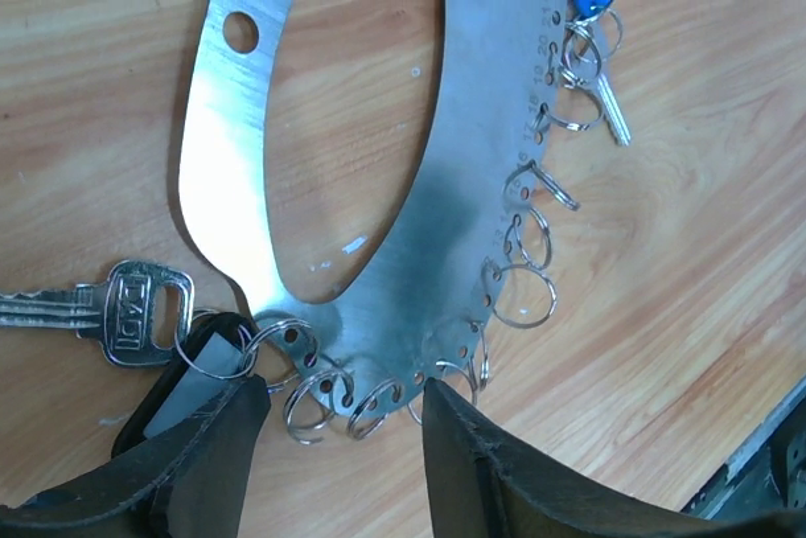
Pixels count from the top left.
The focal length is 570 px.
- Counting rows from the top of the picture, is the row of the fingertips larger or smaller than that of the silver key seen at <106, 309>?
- Larger
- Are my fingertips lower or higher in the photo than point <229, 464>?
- Higher
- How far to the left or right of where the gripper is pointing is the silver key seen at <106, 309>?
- Left by 2.0 inches
